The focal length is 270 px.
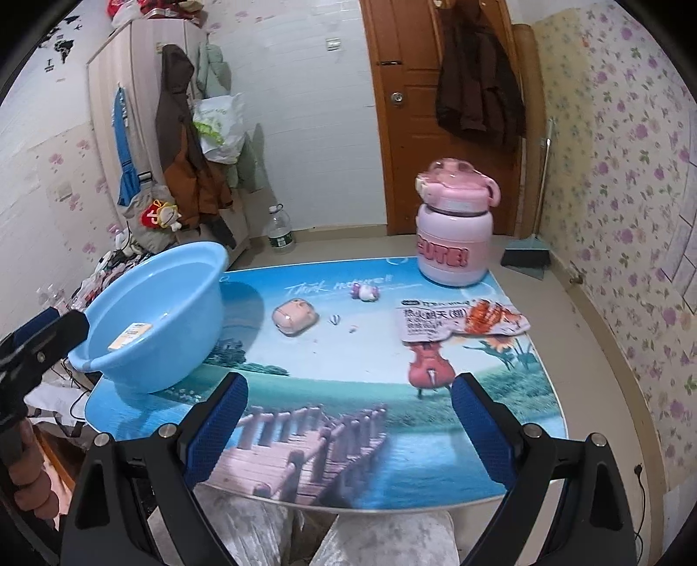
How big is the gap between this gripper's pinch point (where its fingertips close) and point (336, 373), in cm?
12.9

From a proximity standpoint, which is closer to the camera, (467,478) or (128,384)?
(467,478)

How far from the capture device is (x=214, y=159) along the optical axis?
3.310 feet

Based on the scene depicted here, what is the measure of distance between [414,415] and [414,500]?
7.6 centimetres

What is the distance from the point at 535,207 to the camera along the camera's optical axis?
122.1 centimetres

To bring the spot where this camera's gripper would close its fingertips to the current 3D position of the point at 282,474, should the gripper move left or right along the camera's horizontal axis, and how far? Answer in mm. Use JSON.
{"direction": "left", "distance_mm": 54}

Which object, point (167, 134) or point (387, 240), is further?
point (387, 240)

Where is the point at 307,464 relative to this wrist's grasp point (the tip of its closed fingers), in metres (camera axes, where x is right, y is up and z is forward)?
(-0.034, -0.093, 0.049)

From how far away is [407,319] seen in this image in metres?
0.286

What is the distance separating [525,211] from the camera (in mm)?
1344

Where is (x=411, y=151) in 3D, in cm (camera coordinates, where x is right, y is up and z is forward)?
(36.5, 86.1, 135.7)

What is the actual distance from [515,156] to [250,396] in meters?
1.785

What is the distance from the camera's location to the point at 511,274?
1.235m

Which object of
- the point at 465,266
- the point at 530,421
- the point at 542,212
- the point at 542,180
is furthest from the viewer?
the point at 542,212

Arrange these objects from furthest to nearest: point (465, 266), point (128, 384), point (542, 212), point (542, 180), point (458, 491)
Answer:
point (542, 212) > point (542, 180) > point (465, 266) > point (128, 384) > point (458, 491)

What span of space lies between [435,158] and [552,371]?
4.187ft

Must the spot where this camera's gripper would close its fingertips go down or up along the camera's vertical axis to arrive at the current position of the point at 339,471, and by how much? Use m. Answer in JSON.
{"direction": "down", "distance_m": 0.094}

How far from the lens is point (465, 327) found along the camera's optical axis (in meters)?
0.265

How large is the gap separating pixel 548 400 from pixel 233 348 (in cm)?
34.5

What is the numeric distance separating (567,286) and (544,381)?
4.144ft

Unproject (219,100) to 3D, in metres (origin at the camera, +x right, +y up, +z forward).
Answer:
(-0.639, 0.976, 0.923)

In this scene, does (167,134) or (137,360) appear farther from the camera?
(167,134)

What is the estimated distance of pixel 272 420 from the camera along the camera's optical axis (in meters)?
0.214

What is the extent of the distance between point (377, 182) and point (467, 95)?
775 millimetres

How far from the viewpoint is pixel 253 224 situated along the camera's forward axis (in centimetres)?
177.6

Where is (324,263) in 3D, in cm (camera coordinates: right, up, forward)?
(-4.2, 5.8, 43.9)

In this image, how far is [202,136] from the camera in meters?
0.899
